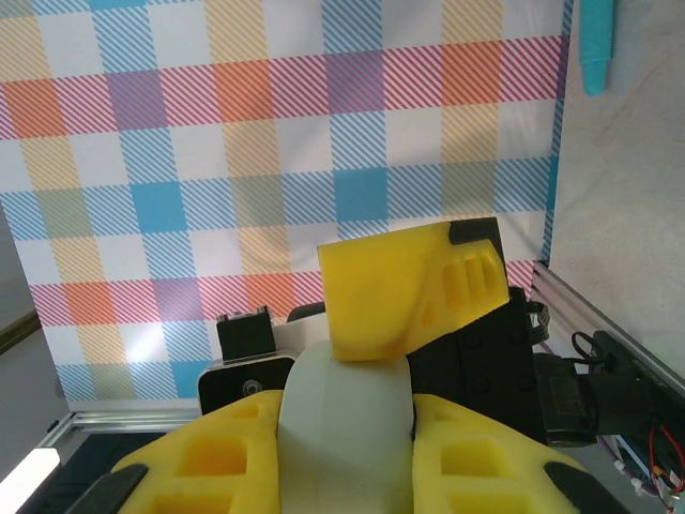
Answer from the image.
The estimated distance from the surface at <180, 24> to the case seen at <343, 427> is 716 mm.
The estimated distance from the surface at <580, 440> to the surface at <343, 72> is 565 mm.
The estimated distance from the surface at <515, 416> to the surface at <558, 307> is 567 mm.
